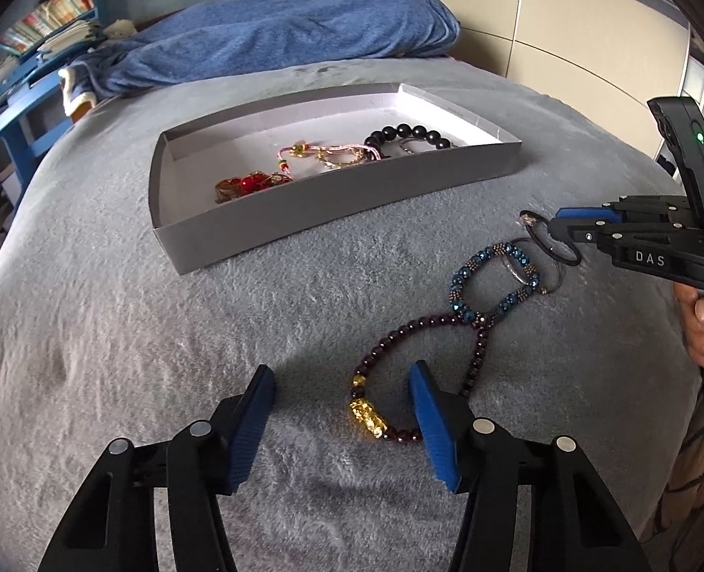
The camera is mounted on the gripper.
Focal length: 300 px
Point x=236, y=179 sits 19.8 cm from the camera.
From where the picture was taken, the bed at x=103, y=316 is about 13.2 cm away.
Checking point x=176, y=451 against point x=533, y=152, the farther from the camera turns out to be point x=533, y=152.
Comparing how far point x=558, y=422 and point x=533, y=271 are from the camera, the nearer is point x=558, y=422.
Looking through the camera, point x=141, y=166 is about 25.2 cm away.
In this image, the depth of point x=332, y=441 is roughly 10.1 cm.
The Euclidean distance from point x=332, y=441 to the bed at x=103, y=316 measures 15.2 cm.
